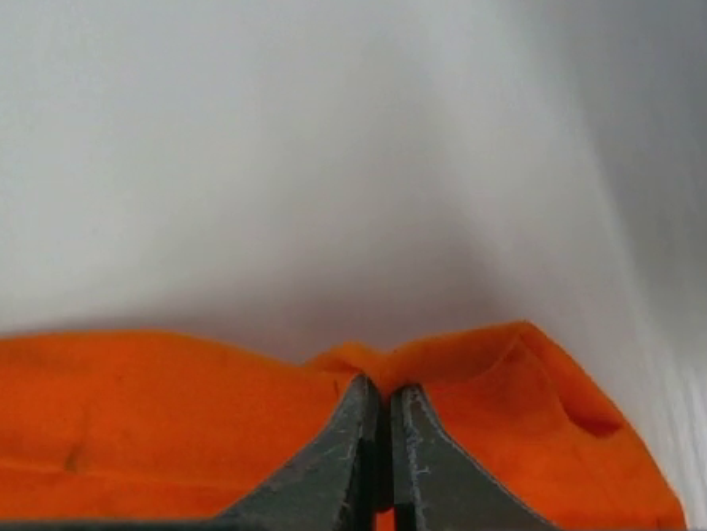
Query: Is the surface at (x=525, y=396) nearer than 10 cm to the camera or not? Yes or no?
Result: No
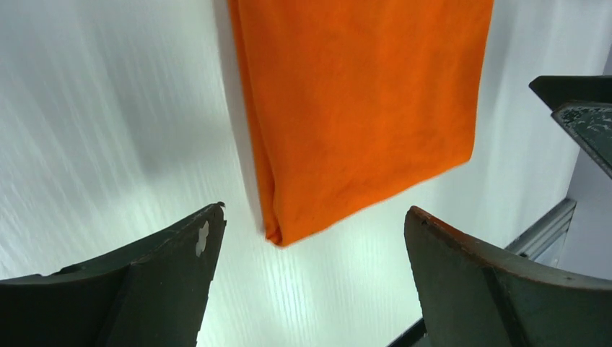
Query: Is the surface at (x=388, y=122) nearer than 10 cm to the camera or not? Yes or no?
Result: No
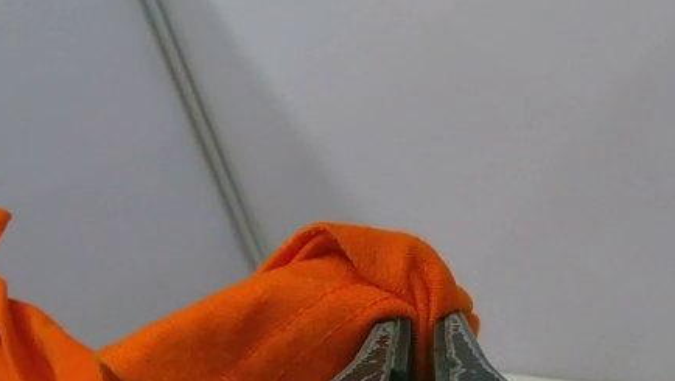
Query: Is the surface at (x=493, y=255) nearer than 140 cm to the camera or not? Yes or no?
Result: Yes
